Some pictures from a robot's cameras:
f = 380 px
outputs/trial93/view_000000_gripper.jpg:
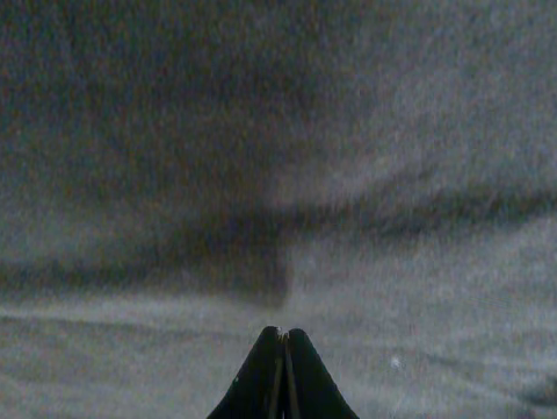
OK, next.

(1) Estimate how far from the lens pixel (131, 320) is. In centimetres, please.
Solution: 13.3
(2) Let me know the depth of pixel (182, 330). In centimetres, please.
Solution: 13.0
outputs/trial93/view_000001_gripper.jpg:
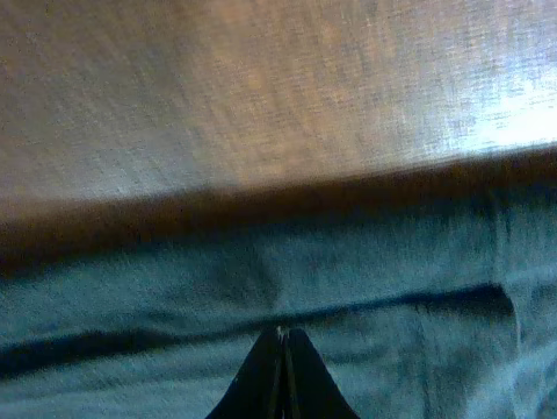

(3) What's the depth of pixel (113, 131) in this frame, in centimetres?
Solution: 9.7
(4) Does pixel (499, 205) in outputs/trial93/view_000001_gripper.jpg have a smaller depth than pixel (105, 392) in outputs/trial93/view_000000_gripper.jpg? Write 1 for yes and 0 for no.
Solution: 1
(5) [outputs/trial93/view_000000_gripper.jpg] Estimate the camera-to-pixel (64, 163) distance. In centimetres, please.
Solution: 10.9
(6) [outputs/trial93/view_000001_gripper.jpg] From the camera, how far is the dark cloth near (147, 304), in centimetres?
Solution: 11.9
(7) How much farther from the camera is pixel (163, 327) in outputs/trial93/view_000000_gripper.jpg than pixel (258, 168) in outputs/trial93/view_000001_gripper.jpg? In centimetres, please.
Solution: 3.3
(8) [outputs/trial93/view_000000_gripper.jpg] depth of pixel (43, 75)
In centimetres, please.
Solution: 9.8
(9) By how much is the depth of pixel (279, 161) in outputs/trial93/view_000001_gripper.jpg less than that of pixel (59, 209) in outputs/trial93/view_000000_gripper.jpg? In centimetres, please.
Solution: 2.1
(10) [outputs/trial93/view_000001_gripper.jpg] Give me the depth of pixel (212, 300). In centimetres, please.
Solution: 11.5
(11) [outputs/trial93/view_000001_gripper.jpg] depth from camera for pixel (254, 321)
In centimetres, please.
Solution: 11.6
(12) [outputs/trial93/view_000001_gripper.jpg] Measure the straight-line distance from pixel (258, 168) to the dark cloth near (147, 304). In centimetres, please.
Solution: 5.8
